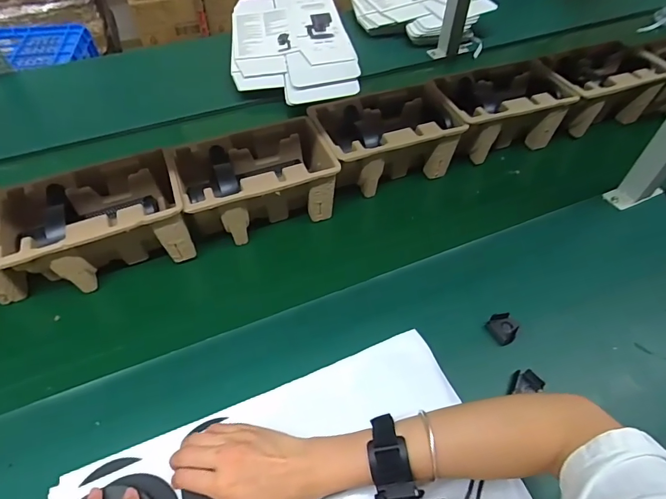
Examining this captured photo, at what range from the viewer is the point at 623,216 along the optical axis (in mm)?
689

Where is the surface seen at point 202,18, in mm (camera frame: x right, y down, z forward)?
(-515, -913, 1645)

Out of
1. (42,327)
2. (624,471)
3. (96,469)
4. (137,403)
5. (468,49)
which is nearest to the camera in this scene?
(624,471)

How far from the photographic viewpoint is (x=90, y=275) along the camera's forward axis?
567mm

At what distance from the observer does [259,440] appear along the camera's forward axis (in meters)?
0.387

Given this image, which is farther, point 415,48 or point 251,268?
point 415,48

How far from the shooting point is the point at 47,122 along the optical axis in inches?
34.79

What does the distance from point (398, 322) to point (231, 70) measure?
65.5 cm

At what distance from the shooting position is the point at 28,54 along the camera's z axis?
1210 mm

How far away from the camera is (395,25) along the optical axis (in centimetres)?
105.9

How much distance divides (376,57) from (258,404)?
35.93 inches

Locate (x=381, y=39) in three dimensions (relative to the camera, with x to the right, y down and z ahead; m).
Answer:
(0.125, -0.545, 1.079)

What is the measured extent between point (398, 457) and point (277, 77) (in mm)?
785

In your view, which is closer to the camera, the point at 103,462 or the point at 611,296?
the point at 103,462

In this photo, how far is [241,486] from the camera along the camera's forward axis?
36.1 centimetres

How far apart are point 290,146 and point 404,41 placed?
0.608 metres

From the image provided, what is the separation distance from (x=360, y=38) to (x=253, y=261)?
735 mm

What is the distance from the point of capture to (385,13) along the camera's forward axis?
108.3cm

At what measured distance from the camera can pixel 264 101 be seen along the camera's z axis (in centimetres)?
88.1

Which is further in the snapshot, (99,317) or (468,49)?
(468,49)

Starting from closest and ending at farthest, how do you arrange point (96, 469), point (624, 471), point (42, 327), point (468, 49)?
point (624, 471)
point (96, 469)
point (42, 327)
point (468, 49)

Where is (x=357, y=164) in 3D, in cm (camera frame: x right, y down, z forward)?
(3.8, -13.0, 63.8)

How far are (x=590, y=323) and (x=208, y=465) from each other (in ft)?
2.171
